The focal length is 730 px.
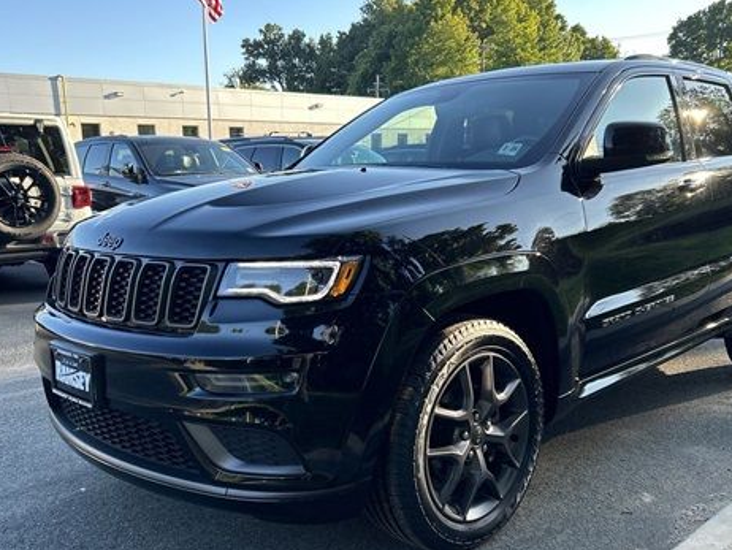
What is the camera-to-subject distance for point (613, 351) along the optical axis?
11.0 feet

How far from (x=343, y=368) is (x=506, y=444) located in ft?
3.06

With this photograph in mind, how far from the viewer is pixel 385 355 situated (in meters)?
2.36

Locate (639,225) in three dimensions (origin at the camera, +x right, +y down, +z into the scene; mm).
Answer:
(1274, -228, 3391)

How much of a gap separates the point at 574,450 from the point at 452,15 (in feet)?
209

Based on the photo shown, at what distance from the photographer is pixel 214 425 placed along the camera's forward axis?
2.31 meters

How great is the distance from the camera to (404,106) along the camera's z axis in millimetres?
4218

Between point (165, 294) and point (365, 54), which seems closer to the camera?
point (165, 294)

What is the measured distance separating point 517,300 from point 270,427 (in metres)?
1.18

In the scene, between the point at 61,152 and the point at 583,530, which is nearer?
the point at 583,530

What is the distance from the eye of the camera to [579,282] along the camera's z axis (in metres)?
3.05

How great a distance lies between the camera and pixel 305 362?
2.25 metres

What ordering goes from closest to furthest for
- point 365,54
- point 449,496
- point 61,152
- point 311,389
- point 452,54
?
point 311,389
point 449,496
point 61,152
point 452,54
point 365,54

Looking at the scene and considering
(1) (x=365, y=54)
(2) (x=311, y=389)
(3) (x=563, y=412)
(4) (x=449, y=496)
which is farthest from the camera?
(1) (x=365, y=54)

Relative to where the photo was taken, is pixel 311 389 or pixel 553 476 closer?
pixel 311 389

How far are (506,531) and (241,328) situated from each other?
1.48 m

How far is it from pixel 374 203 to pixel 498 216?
49 cm

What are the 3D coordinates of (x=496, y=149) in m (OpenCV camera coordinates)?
(0.60, -0.57, 3.34)

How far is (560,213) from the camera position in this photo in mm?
3001

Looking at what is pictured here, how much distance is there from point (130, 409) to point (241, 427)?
44cm

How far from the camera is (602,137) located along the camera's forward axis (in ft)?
10.9

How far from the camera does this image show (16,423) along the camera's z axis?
4.30 m

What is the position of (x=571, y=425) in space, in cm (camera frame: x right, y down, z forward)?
(117, 85, 410)
